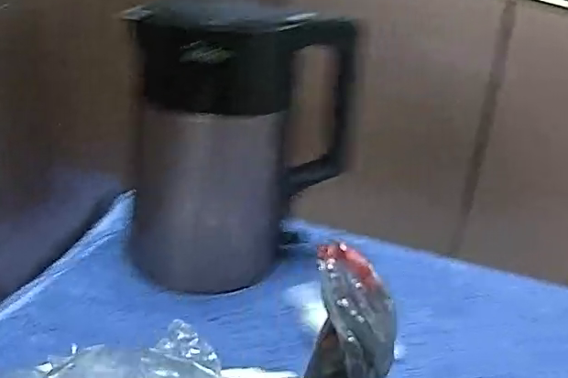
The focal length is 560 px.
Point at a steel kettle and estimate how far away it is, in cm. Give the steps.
Pixel: (217, 185)
Opposite edges: (136, 144), (347, 144)
Size in the image = 347 − 136 = 211 px
Actual size ≈ 19.0 cm
Distance from the camera = focal length × actual size ÷ size in the image = 560 × 19.0 ÷ 211 = 50.4 cm
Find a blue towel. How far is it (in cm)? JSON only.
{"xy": [507, 366], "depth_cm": 44.8}
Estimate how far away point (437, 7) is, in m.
1.030
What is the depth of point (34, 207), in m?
0.478
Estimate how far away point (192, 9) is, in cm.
42.1
